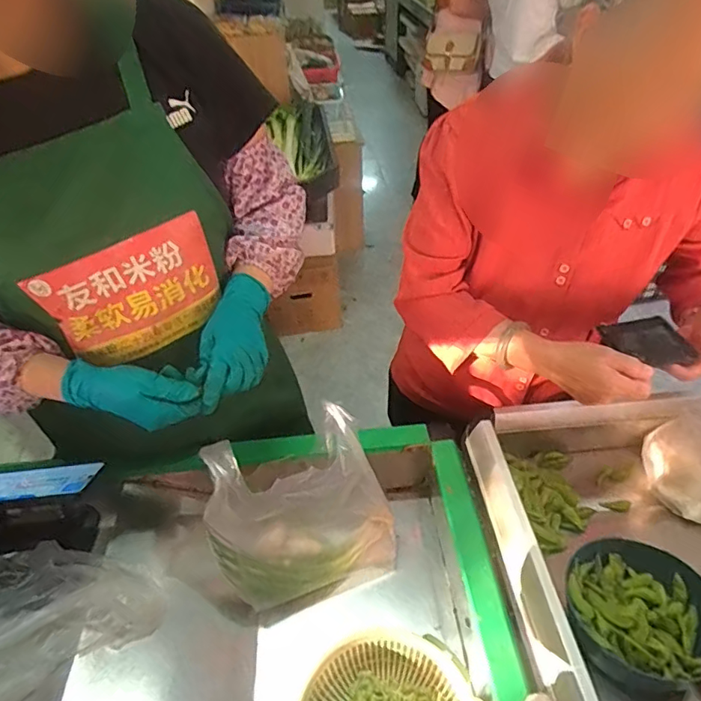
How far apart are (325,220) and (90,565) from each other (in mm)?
1571

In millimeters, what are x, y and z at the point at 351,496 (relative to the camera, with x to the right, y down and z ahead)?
(2, 206, 722)

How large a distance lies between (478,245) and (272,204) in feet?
0.99

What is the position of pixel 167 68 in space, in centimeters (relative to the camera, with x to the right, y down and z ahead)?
(-20.6, -31.8, 57.5)

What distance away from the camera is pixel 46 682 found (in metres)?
0.58

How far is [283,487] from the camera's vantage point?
67.4cm

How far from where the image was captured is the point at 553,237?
27.88 inches

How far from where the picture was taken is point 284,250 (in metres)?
0.74

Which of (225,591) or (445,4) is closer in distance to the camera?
(225,591)

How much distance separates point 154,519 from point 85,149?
0.57 metres

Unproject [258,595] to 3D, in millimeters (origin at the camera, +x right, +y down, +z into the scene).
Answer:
(-127, 336, 699)

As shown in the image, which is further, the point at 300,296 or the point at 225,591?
the point at 300,296

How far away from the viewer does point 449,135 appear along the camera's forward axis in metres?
0.67

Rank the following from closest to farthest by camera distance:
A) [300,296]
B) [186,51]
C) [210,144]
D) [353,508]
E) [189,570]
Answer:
[186,51]
[210,144]
[353,508]
[189,570]
[300,296]

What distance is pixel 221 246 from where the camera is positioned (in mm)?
698

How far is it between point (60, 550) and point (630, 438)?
81.8cm

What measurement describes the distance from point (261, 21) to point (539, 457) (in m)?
1.99

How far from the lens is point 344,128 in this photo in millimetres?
2351

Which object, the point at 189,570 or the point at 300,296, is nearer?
the point at 189,570

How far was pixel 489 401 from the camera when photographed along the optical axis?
2.929 ft

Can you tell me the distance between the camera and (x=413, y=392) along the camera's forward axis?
39.77 inches

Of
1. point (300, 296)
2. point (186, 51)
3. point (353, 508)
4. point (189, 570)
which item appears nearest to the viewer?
point (186, 51)

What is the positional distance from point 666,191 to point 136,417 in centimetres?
73.5
